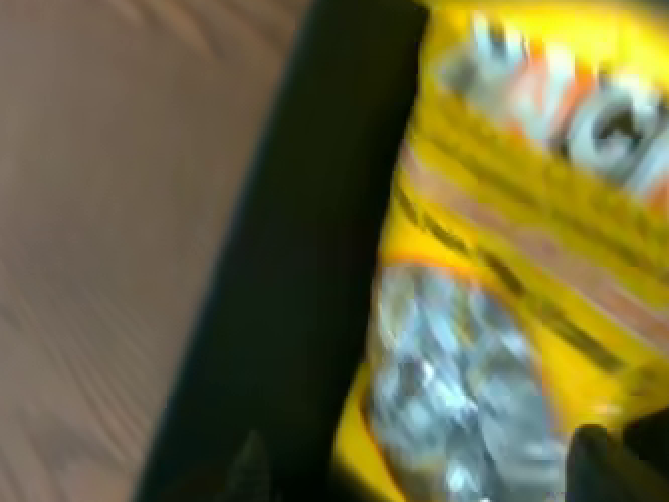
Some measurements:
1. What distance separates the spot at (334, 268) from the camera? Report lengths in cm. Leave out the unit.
16.2
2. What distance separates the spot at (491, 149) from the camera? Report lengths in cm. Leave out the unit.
13.3
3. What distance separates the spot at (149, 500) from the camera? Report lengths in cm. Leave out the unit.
15.7
